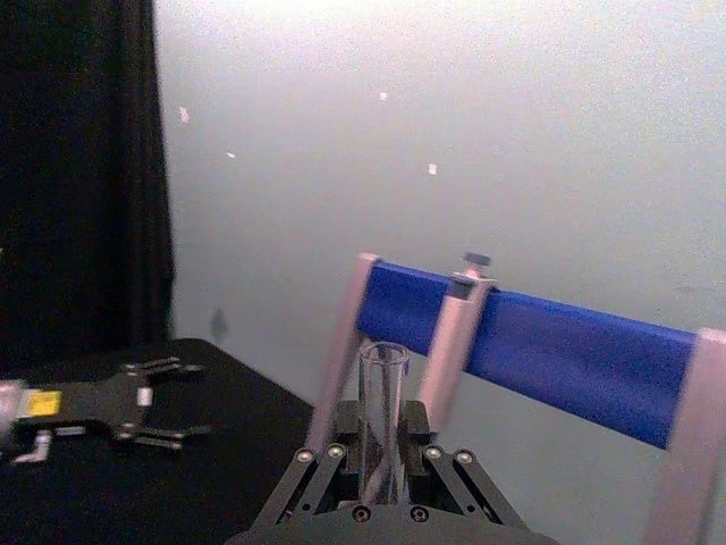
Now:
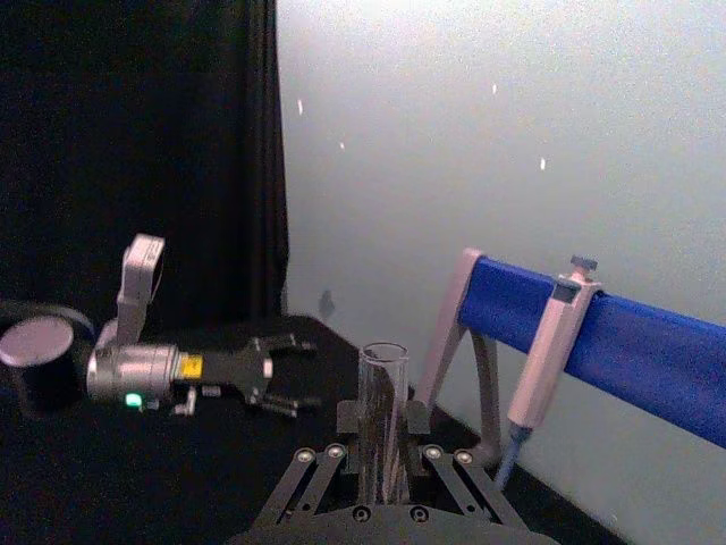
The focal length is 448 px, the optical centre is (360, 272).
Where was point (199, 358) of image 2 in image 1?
[54, 393]
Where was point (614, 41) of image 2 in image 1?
[490, 50]
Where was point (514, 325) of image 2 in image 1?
[412, 327]
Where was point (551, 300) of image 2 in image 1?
[449, 298]
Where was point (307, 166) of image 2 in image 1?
[193, 178]
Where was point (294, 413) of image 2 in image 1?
[178, 446]
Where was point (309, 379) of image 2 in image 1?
[199, 408]
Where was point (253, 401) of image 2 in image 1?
[125, 437]
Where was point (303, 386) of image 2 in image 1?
[189, 414]
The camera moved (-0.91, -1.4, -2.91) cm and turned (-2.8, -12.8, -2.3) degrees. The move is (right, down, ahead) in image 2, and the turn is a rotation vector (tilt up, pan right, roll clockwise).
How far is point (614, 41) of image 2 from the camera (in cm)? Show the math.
Match in image 1: (490, 50)
Lens distortion: small
Corrected for the turn = (490, 50) rotated by (2.8, 12.8, 2.3) degrees = (625, 6)
Parallax in y = 6 - 41 = -35 px
Pixels from centre = 6 - 272 = -266 px
Depth = (focal length * move down - pixels from centre * move ahead) / parallax = (448 * (-1.4) - (-266) * (-2.91)) / (-35) = (-627.2 - 774.06) / (-35) = -1401.26 / (-35) = 40.0 cm
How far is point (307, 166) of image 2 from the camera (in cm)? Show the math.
Match in image 1: (193, 178)
Lens distortion: small
Corrected for the turn = (193, 178) rotated by (2.8, 12.8, 2.3) degrees = (303, 156)
Parallax in y = 156 - 166 = -10 px
Pixels from centre = 156 - 272 = -116 px
Depth = (focal length * move down - pixels from centre * move ahead) / parallax = (448 * (-1.4) - (-116) * (-2.91)) / (-10) = (-627.2 - 337.56) / (-10) = -964.76 / (-10) = 96.5 cm
